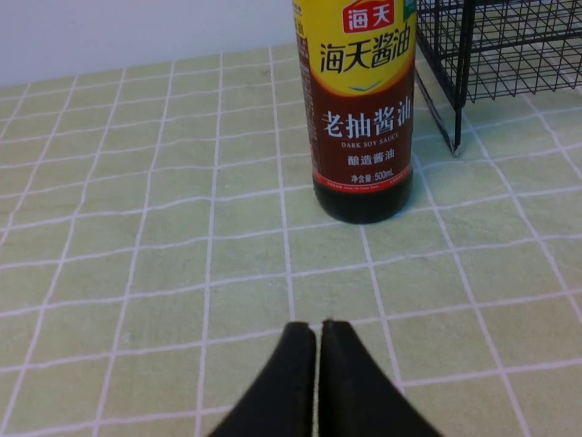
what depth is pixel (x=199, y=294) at 315 millimeters.
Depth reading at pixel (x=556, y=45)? 472 millimeters.
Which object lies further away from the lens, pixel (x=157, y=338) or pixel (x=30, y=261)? Pixel (x=30, y=261).
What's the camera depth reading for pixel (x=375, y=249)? 323 millimeters.
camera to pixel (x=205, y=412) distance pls 259 millimeters.
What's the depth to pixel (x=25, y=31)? 529 millimeters.
